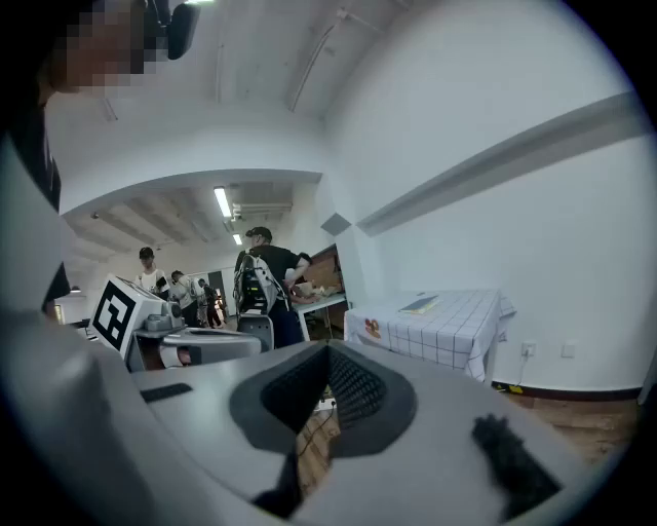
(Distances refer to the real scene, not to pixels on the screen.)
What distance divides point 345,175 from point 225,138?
4.367 feet

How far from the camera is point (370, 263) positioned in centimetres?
152.7

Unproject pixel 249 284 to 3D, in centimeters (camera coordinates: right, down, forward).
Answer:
(-61.2, 16.0, 108.9)

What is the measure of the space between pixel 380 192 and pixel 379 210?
0.144 m

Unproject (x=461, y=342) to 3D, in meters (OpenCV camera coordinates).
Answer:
(0.438, 0.269, 0.398)

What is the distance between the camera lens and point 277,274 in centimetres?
131.5

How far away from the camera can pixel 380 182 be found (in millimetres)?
1151

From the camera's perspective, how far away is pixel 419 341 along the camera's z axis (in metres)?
0.552

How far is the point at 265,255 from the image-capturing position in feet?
4.228

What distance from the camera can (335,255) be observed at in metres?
2.272

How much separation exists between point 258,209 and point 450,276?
3.691 m

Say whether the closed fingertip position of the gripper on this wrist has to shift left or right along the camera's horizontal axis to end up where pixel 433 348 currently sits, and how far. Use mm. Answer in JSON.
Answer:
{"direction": "right", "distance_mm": 404}

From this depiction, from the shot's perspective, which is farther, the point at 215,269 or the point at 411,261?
the point at 215,269

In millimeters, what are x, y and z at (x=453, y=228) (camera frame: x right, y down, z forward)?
(808, -227, 863)

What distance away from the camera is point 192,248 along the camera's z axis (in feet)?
14.959

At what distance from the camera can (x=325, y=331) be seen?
2739 millimetres

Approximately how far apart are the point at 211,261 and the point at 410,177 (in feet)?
20.646

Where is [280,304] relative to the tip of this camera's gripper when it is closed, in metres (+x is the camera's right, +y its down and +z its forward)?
(-0.416, 0.297, 1.140)

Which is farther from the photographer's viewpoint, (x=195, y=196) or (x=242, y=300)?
(x=195, y=196)

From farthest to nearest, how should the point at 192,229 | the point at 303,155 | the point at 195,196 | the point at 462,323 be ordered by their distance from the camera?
the point at 192,229 → the point at 195,196 → the point at 303,155 → the point at 462,323

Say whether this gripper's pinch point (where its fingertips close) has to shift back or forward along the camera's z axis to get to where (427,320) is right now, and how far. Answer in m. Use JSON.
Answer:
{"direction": "forward", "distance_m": 0.495}

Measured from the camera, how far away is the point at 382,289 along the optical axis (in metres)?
1.541

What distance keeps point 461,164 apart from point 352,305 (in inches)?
62.37

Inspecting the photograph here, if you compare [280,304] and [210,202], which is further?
[210,202]

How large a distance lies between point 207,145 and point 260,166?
617mm

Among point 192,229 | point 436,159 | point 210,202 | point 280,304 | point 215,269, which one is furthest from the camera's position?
point 215,269

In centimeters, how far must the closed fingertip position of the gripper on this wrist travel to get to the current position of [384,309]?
90.9
